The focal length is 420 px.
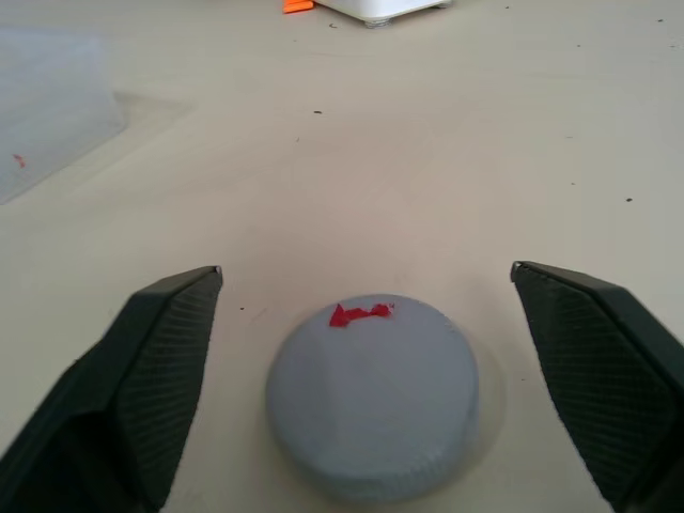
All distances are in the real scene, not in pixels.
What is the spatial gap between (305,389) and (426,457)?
30mm

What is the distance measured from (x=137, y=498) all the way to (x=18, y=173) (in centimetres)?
21.6

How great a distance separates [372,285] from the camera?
0.473 feet

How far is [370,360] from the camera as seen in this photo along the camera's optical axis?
10.0cm

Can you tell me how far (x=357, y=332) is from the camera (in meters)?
0.106

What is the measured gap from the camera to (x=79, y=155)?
23.8 cm

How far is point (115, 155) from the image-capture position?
24.3cm

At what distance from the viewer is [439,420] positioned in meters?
0.090

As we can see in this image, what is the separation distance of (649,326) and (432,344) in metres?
0.046

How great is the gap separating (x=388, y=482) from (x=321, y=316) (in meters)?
0.043

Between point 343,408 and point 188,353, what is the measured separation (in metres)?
0.036

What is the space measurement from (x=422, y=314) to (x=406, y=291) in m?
0.031

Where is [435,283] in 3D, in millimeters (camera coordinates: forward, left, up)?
(140, -33, -10)

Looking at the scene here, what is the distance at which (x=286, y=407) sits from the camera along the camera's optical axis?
0.093 m

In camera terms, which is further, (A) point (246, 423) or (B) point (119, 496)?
(A) point (246, 423)

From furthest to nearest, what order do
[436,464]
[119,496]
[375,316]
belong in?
[375,316] > [436,464] > [119,496]

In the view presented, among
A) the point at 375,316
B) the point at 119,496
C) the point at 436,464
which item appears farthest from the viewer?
the point at 375,316

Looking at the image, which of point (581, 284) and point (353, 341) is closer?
point (581, 284)

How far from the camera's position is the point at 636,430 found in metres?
0.062

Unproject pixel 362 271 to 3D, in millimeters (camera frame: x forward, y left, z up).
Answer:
(151, -9, -7)

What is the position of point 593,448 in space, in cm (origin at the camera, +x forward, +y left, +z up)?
(7.1, -4.4, -3.3)

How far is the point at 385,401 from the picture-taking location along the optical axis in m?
0.093

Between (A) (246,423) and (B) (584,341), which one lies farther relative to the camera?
(A) (246,423)
